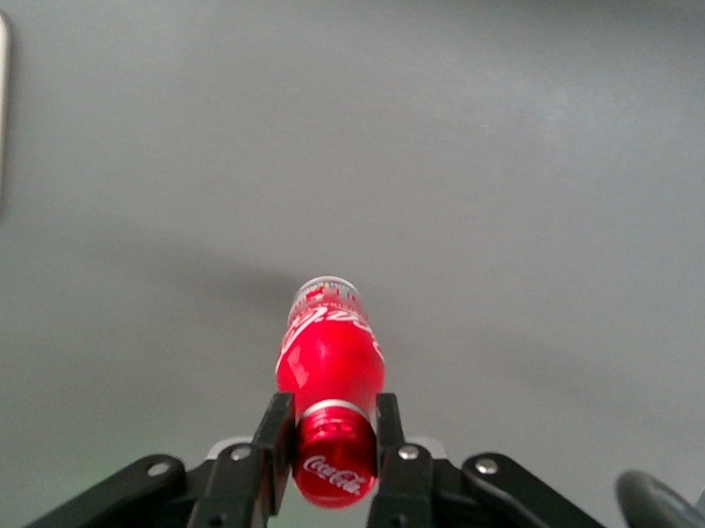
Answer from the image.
Checking the bottle @ column 326, row 368 against the spot at pixel column 164, row 29, the farther from the camera turns out to be the spot at pixel column 164, row 29.
The spot at pixel column 537, row 368 sits 0.549 m from the camera.
The estimated depth of the spot at pixel column 531, row 237 from the camera is 0.515 m.
The camera sees the spot at pixel column 73, row 272 at a depth of 0.562 m.
The spot at pixel column 204, row 383 sits 0.583 m from the camera.
The distance from the camera to the spot at pixel column 55, row 183 is 0.539 m.
